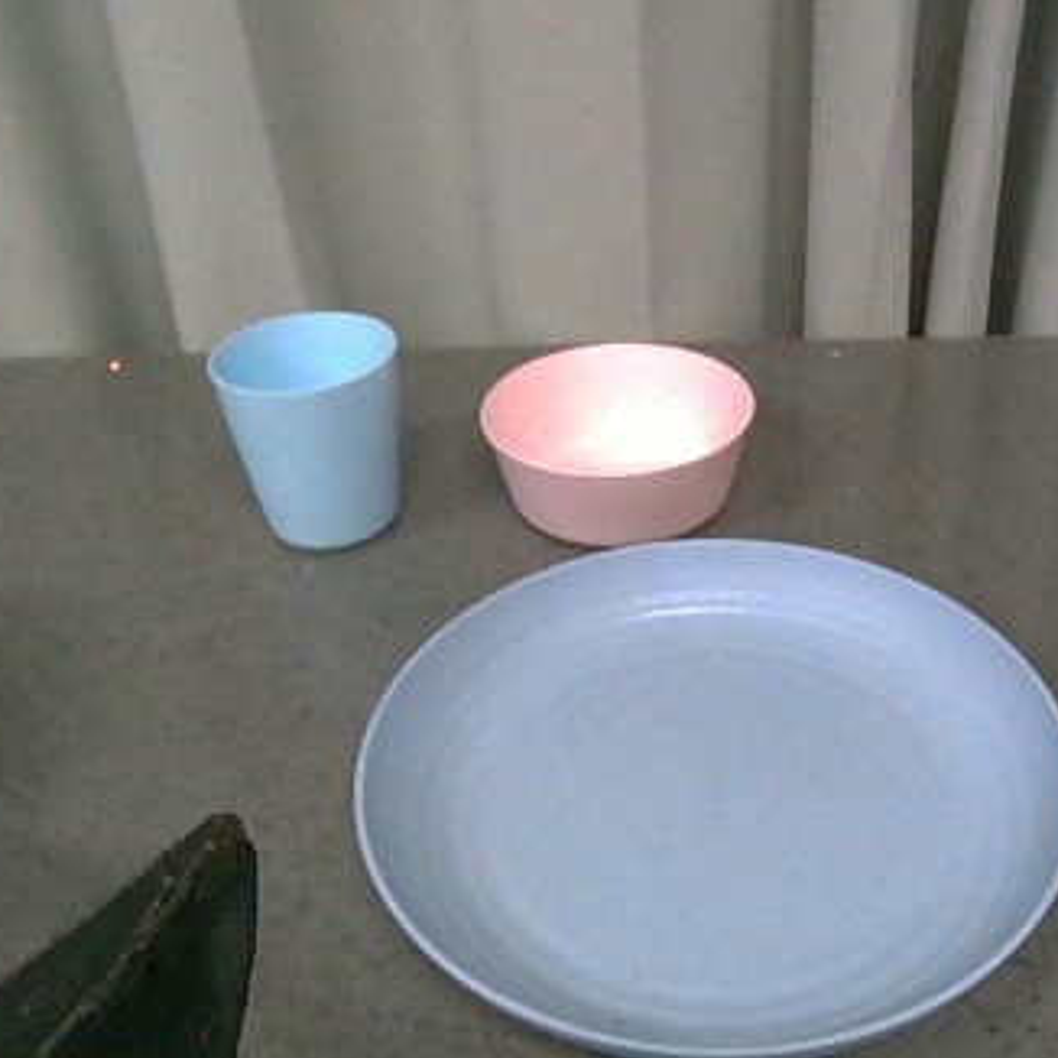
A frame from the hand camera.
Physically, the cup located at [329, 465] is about 10.1cm in length.
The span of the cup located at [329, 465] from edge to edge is 6.4cm.
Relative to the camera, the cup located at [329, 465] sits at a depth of 51.7cm.
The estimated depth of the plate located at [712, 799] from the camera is 41.2cm.
